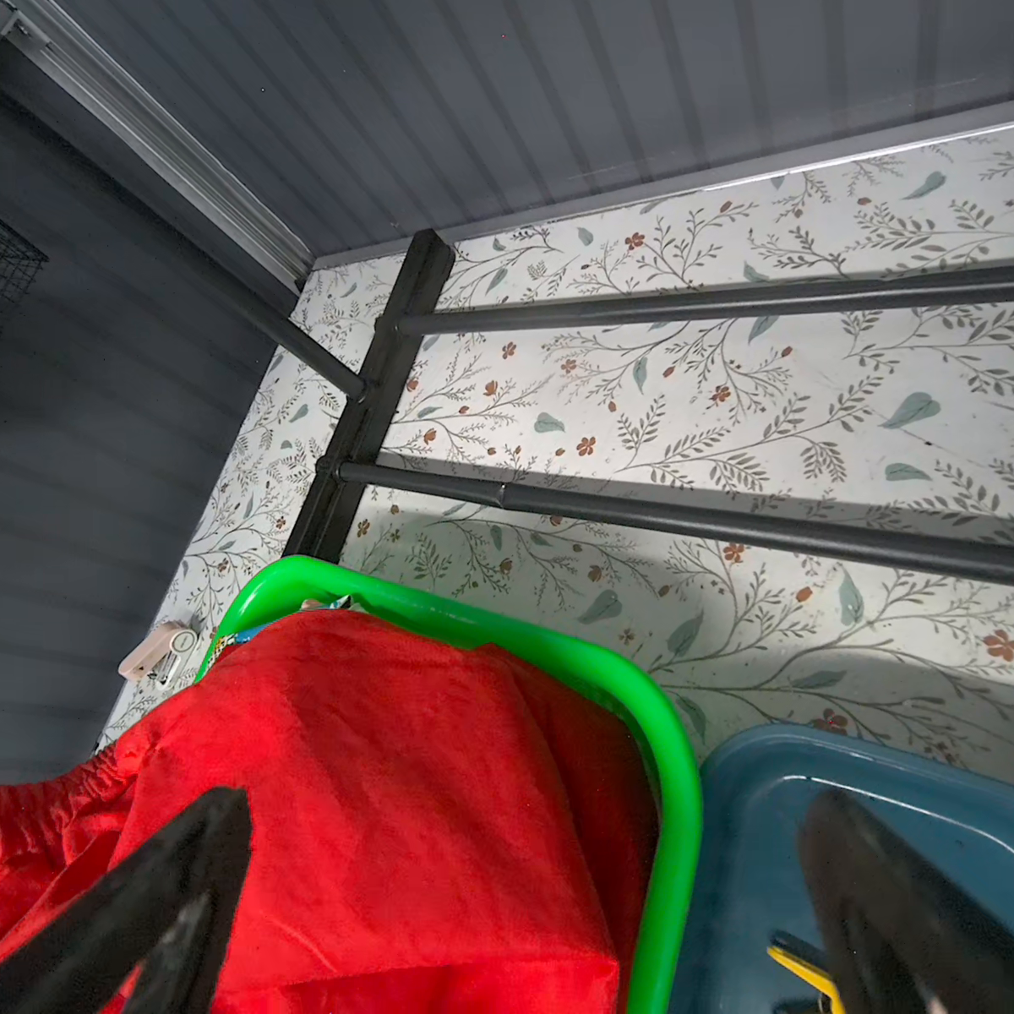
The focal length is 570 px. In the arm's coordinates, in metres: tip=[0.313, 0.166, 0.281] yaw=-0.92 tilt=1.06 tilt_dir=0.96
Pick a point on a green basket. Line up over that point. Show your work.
Green basket: at (295, 579)
Spot straight below the gripper: (772, 838)
Error right in the image ≈ -0.293 m
Error up in the image ≈ 0.154 m
Image right, in the arm's axes = (cos(yaw), sin(yaw)) = (cos(-0.92), sin(-0.92)) = (0.606, -0.796)
Image up, in the arm's axes = (-sin(yaw), cos(yaw)) = (0.796, 0.606)
Move = error right · image right + error up · image up = -0.293 · (0.606, -0.796) + 0.154 · (0.796, 0.606) = (-0.055, 0.327) m
Goal = tip + move = (0.313, 0.166) + (-0.055, 0.327) = (0.258, 0.493) m
Distance to move = √((-0.055)² + 0.327²) = 0.332 m
Lined up to begin with (within 0.02 m)? 0.332 ≥ 0.02, so no
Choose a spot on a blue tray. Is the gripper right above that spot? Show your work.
Blue tray: at (1005, 842)
Spot straight below the gripper: (772, 838)
Error right in the image ≈ 0.098 m
Error up in the image ≈ -0.002 m
Image right, in the arm's axes = (cos(yaw), sin(yaw)) = (cos(-0.92), sin(-0.92)) = (0.606, -0.796)
Image up, in the arm's axes = (-sin(yaw), cos(yaw)) = (0.796, 0.606)
Move = error right · image right + error up · image up = 0.098 · (0.606, -0.796) + (-0.002) · (0.796, 0.606) = (0.058, -0.079) m
Goal = tip + move = (0.313, 0.166) + (0.058, -0.079) = (0.371, 0.087) m
Distance to move = √(0.058² + (-0.079)²) = 0.098 m
Lined up (within 0.02 m)? 0.098 ≥ 0.02, so no
